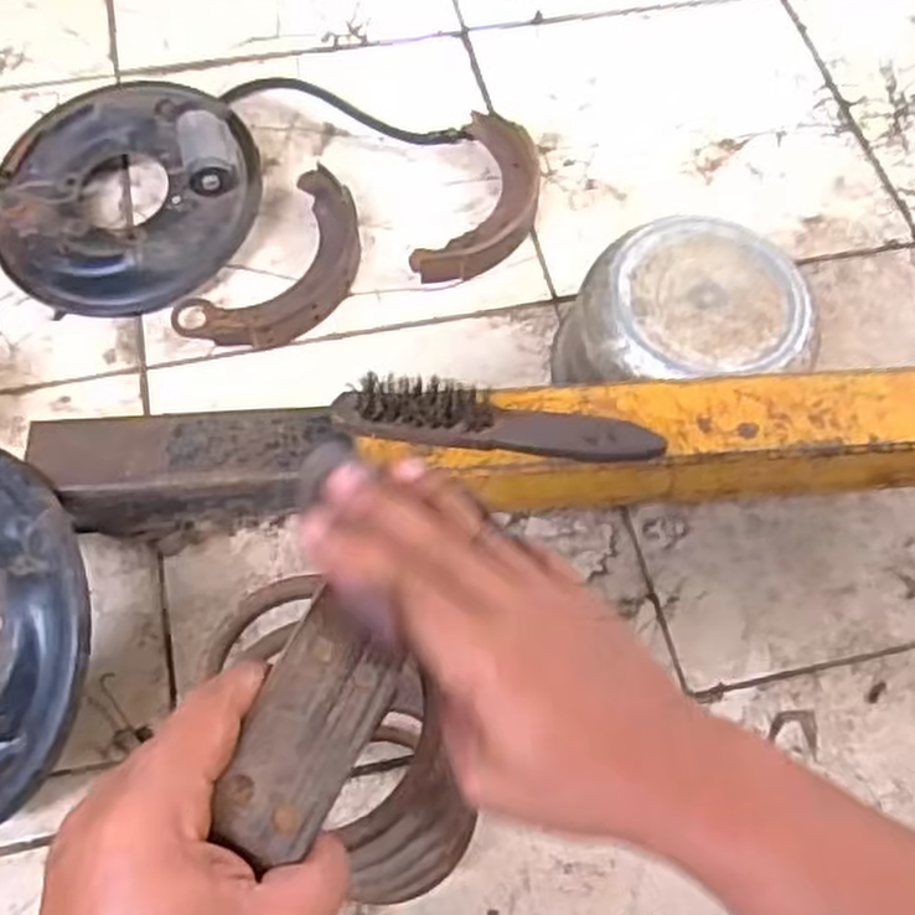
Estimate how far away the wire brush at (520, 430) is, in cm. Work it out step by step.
Edge pixels: (334, 402), (667, 442)
True size across the view ≈ 23.8 cm
Apparent size = sqrt((667 - 334)^2 + (442 - 402)^2) = 335 px
Focal length ≈ 960 px
Depth = focal length * true size / apparent size = 960 * 23.8 / 335 = 68.2 cm
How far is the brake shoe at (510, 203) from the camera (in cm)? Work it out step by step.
Edge pixels: (499, 115), (427, 283)
True size across the view ≈ 19.0 cm
Apparent size = sqrt((499 - 427)^2 + (283 - 115)^2) = 183 px
Depth = focal length * true size / apparent size = 960 * 19.0 / 183 = 99.7 cm
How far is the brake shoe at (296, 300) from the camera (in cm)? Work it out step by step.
Edge pixels: (336, 178), (182, 337)
True size across the view ≈ 22.1 cm
Apparent size = sqrt((336 - 182)^2 + (337 - 178)^2) = 221 px
Depth = focal length * true size / apparent size = 960 * 22.1 / 221 = 96.0 cm
